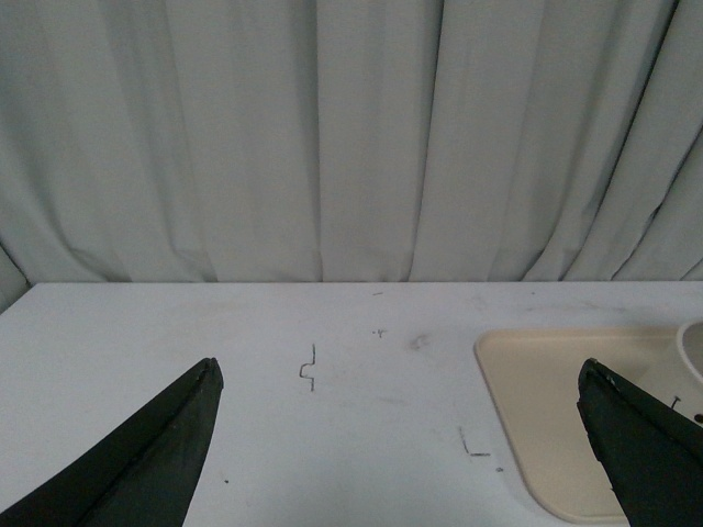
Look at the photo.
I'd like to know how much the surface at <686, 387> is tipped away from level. 85°.
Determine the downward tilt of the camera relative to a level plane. 29°.
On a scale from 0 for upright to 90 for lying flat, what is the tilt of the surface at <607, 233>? 10°.
